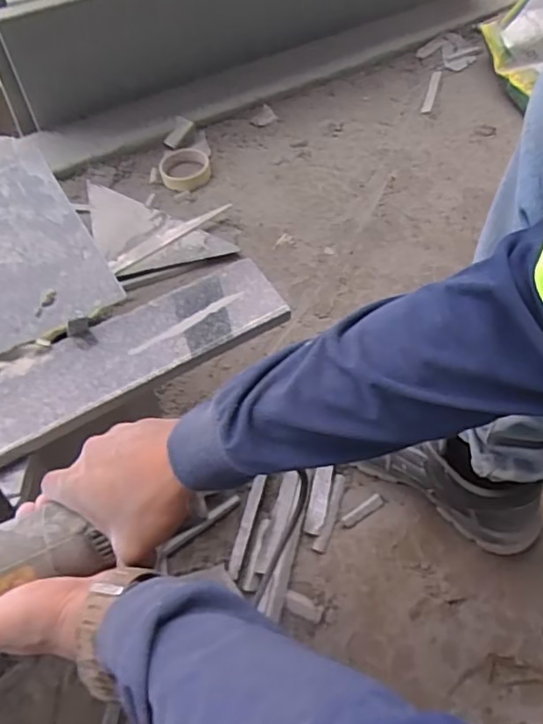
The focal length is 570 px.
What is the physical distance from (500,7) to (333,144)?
61.0 centimetres

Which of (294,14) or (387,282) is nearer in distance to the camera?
(387,282)

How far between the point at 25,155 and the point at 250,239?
34.0 centimetres

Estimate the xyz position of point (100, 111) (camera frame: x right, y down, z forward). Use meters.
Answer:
(-0.305, -0.448, 1.000)

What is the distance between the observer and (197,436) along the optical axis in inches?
14.53

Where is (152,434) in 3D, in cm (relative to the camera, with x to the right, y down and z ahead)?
(-7.8, 4.6, 40.1)

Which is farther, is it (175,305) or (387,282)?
(387,282)

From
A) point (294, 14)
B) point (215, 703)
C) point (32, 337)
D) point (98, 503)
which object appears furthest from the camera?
point (294, 14)

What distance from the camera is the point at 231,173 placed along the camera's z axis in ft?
3.104

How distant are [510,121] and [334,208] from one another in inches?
16.24

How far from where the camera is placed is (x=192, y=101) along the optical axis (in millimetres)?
991

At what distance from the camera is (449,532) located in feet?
2.099

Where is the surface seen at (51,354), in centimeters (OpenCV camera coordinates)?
(-19.1, -0.9, 52.3)

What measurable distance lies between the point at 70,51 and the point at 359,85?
1.739 ft

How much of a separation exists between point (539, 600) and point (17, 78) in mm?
989

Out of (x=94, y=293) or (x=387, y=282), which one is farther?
(x=387, y=282)

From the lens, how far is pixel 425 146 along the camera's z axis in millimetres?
967

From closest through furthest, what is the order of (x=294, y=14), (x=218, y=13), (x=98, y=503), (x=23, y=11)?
(x=98, y=503) < (x=23, y=11) < (x=218, y=13) < (x=294, y=14)

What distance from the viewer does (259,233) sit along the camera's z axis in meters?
0.893

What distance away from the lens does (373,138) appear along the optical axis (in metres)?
0.986

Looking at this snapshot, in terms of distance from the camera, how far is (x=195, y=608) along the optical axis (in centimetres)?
34.6

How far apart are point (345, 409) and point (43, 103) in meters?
0.855

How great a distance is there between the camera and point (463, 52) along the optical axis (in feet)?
3.621
